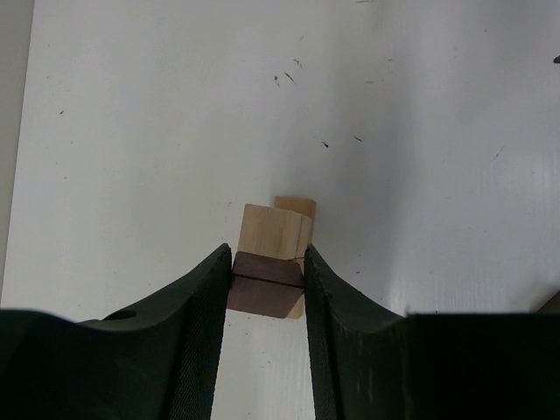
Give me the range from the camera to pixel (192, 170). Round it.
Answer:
30 cm
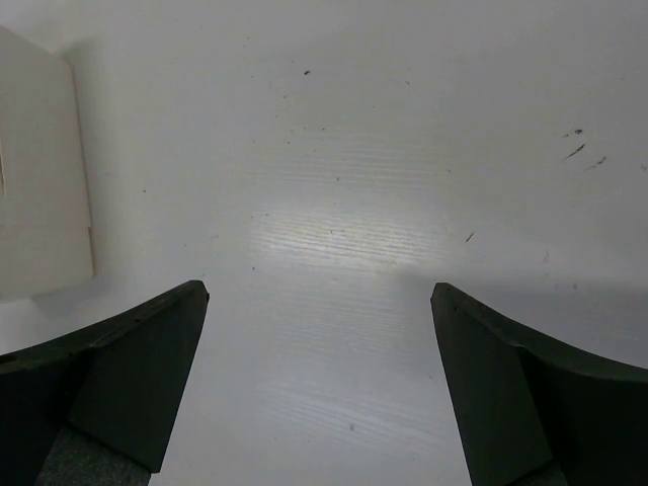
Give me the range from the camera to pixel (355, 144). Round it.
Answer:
29 cm
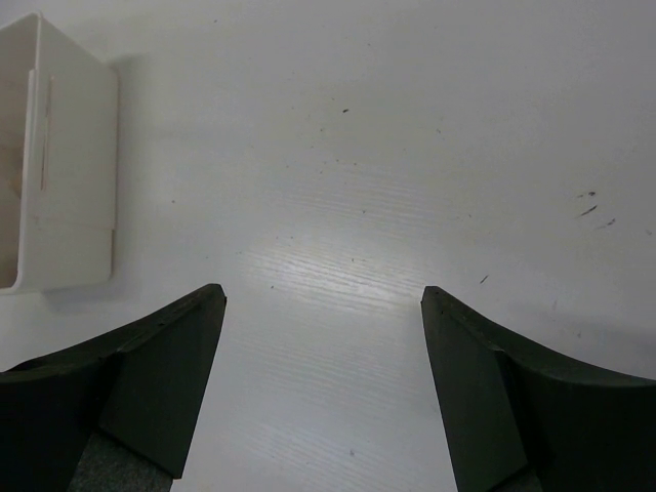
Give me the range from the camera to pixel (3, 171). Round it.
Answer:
44 cm
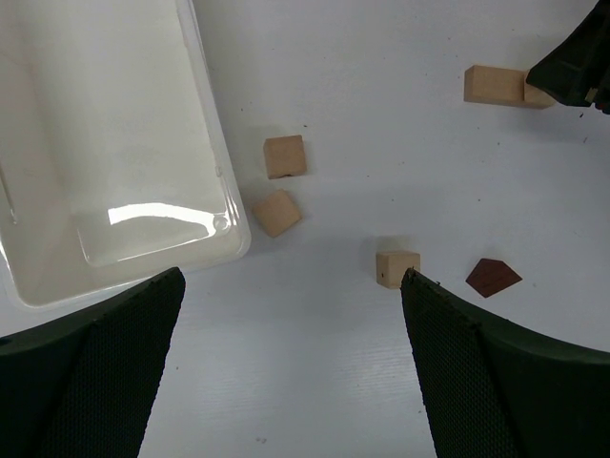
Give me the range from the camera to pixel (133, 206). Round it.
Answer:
31 cm
